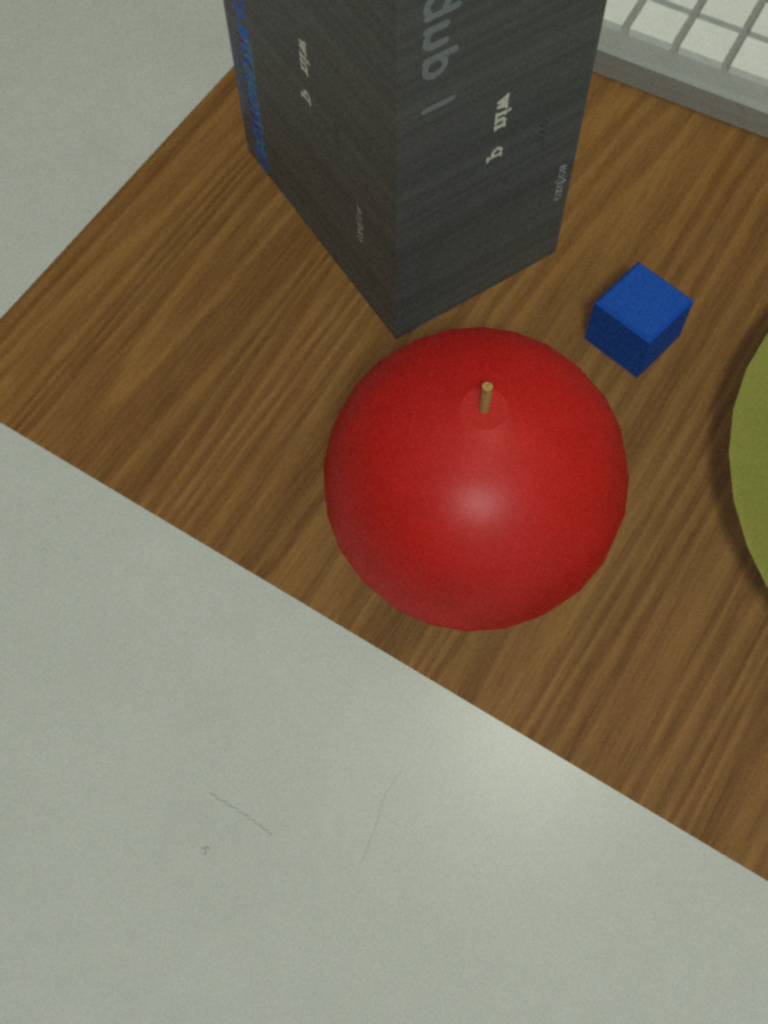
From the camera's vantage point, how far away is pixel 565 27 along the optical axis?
0.283m

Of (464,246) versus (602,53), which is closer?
(464,246)

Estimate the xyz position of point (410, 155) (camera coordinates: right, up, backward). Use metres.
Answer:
(0.007, 0.092, -0.289)

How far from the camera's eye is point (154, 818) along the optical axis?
0.299 metres

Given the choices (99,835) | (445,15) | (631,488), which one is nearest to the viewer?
(445,15)

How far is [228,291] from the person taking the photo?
371mm

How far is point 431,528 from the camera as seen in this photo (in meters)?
0.264

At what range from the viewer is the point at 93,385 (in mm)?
356

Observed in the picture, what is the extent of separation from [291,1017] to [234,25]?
0.283 m

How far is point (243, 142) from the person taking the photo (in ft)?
1.306

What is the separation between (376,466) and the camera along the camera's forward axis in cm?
26.9

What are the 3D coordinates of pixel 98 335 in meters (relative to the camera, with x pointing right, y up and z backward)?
(-0.093, 0.057, -0.364)

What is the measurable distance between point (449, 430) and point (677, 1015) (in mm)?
156

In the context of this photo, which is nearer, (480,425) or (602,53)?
(480,425)

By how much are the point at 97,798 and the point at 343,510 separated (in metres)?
0.105

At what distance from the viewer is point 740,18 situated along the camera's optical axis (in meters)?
0.398

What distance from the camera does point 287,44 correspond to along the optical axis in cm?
31.1

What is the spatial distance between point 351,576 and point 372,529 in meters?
0.057

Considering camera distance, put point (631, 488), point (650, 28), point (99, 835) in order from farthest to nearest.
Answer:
1. point (650, 28)
2. point (631, 488)
3. point (99, 835)

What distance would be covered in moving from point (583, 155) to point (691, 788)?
22.1 centimetres

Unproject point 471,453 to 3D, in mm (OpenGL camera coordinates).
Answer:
(20, 14, -261)

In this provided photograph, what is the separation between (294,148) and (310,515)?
0.383 feet
